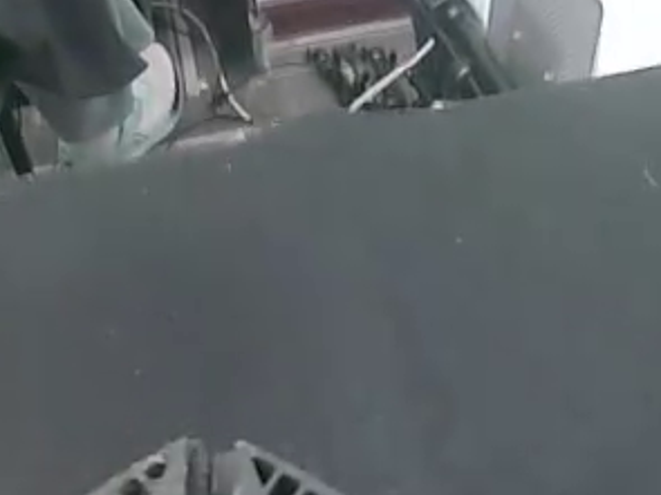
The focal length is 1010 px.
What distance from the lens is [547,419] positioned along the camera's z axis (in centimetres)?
28.2

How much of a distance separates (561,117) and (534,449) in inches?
5.90

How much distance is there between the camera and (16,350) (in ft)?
1.032

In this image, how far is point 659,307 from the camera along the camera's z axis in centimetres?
31.0

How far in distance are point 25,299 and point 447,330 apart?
5.40 inches

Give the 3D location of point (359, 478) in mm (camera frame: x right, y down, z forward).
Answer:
(8, 63, 272)

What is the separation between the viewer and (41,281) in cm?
33.5

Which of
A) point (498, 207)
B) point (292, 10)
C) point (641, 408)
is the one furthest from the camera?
point (292, 10)

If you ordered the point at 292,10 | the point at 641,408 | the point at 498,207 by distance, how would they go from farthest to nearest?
the point at 292,10
the point at 498,207
the point at 641,408

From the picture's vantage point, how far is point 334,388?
296 mm

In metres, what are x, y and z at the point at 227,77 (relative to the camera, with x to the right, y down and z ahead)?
(-0.158, -0.259, 1.584)

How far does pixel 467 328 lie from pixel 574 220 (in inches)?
2.39

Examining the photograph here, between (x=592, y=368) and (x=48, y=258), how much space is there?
0.595 feet

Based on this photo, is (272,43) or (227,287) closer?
(227,287)

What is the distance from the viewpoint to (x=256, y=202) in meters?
0.356

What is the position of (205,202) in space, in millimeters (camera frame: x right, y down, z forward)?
(-44, -15, 357)

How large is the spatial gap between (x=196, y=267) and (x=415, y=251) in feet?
0.239

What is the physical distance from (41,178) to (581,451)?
0.214m

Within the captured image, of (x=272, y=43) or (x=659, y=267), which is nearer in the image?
(x=659, y=267)

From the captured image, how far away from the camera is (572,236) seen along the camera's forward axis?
1.100 feet

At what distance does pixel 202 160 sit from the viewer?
14.64 inches

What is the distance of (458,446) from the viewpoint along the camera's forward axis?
0.277m

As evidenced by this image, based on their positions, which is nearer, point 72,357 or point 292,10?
point 72,357
